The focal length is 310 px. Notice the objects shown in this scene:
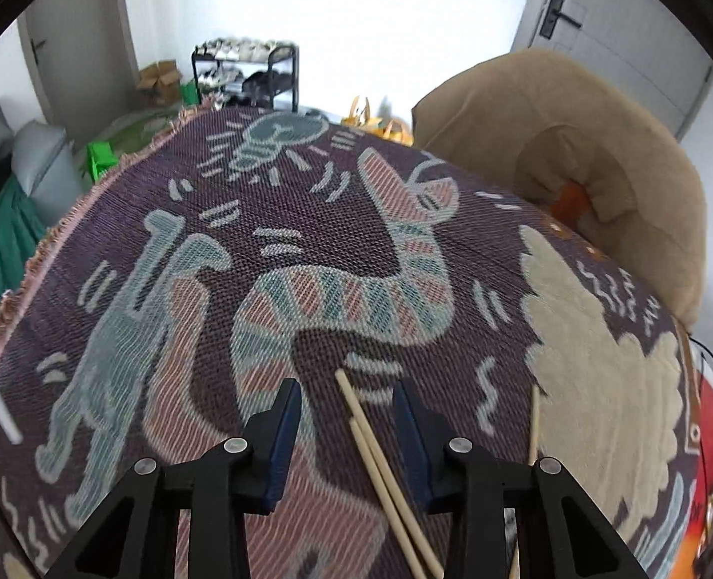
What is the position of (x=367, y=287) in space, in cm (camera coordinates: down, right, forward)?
(-0.1, 0.7, 19.0)

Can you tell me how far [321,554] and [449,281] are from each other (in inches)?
7.09

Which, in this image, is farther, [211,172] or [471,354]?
[211,172]

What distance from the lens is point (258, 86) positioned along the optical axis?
1295 millimetres

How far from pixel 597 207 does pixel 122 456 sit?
592mm

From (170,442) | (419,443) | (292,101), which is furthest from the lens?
(292,101)

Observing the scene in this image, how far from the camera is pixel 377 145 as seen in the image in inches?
10.99

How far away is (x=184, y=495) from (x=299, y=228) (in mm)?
180

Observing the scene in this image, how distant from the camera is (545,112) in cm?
34.0

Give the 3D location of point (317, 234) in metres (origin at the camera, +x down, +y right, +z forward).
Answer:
(-0.037, -0.027, 0.208)

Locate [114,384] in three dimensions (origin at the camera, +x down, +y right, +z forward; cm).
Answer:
(5.4, -14.3, 13.5)

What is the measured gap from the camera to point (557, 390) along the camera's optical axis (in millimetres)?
167

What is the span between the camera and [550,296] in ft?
0.68

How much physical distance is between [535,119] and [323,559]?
0.54 meters

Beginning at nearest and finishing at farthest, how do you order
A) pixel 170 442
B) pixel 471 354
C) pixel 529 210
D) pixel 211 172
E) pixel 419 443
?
pixel 419 443, pixel 170 442, pixel 471 354, pixel 211 172, pixel 529 210

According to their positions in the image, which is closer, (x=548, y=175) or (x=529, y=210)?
(x=529, y=210)

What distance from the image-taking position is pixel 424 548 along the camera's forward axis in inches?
4.42

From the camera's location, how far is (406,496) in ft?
0.42

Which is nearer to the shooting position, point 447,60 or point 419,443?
point 419,443

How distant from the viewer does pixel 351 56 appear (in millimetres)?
1219

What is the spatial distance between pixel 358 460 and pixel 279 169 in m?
0.22

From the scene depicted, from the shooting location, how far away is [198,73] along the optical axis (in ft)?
4.40

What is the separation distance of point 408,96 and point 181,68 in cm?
167.1
